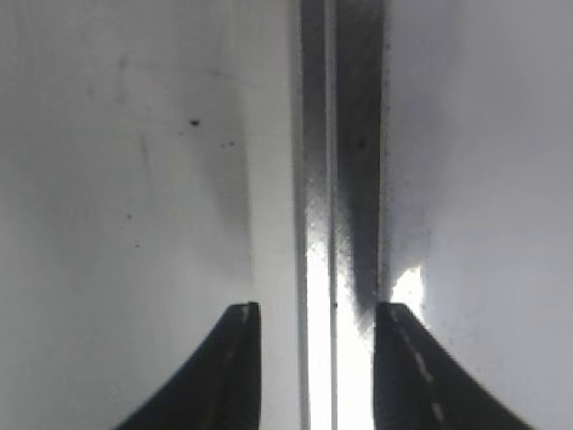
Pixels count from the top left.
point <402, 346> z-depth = 10 cm
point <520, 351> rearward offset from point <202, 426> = 6 cm
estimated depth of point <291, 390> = 14 cm
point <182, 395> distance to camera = 9 cm
